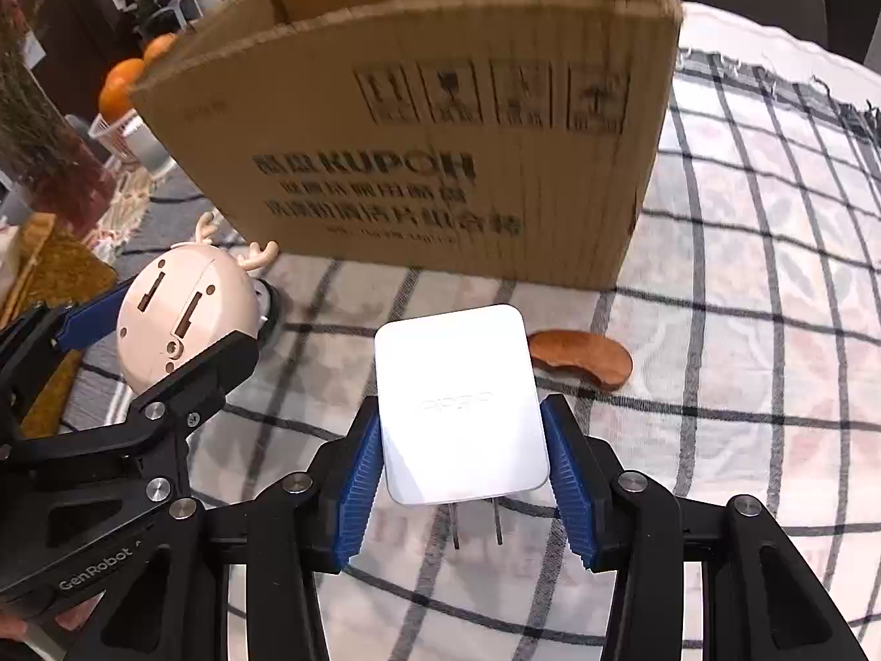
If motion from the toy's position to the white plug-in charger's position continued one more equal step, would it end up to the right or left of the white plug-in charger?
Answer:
right
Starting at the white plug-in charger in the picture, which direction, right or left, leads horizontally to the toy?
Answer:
left
